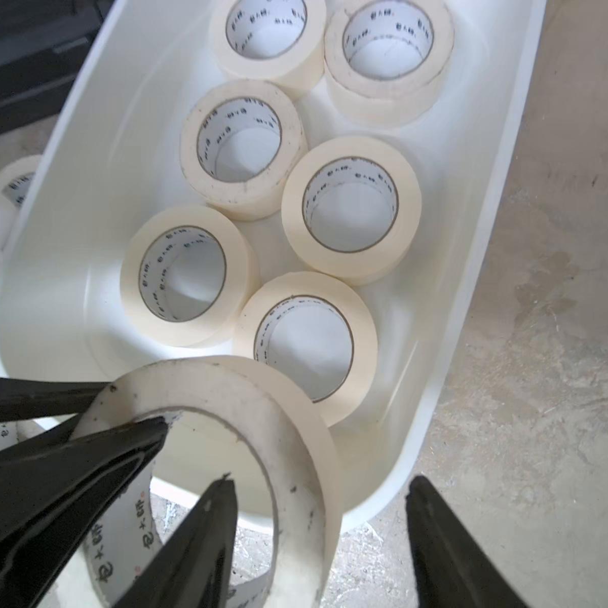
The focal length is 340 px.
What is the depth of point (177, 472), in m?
0.228
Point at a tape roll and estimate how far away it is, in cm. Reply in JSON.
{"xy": [246, 106], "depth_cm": 32.4}
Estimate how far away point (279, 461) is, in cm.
12.0
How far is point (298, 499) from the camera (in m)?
0.117
